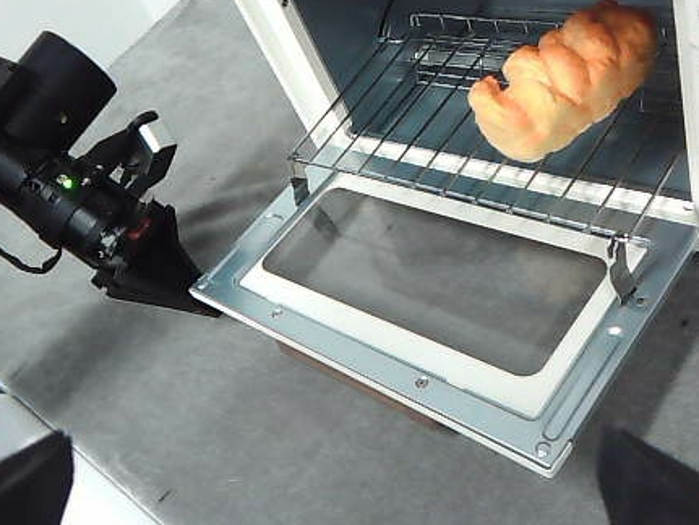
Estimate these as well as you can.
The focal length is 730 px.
please estimate depth for the bread at column 563, row 72
Answer in centimetres. Answer in a sentence.

The depth is 39.5 centimetres.

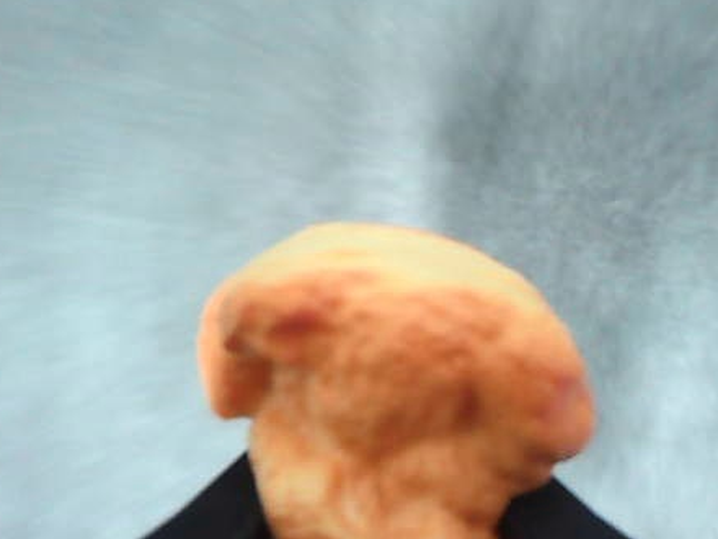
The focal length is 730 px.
please estimate depth for the point at column 142, row 239
Answer in centimetres. Answer in a sentence.

The depth is 18.7 centimetres.

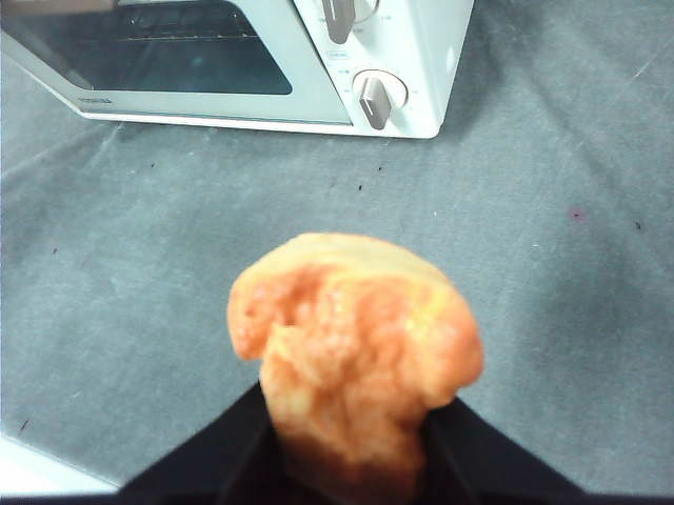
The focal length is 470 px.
please estimate depth for the bread at column 353, row 347
Answer in centimetres. Answer in a sentence.

The depth is 7.9 centimetres.

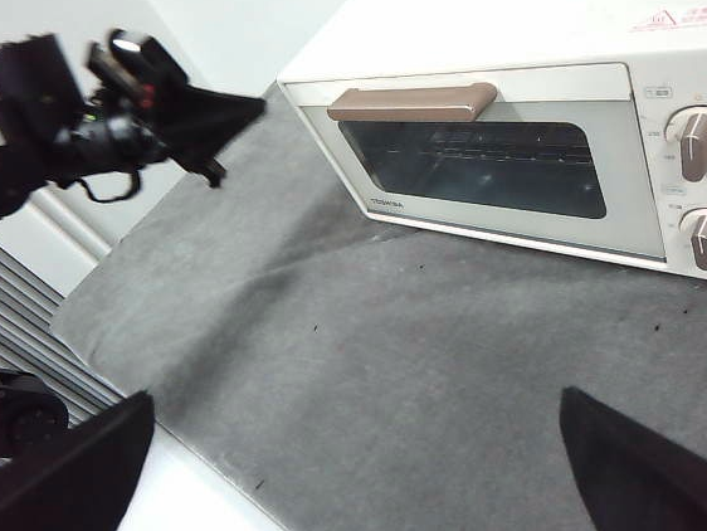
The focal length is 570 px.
please estimate depth for the grey mat at column 445, row 375
Answer in centimetres. Answer in a sentence.

The depth is 45.9 centimetres.

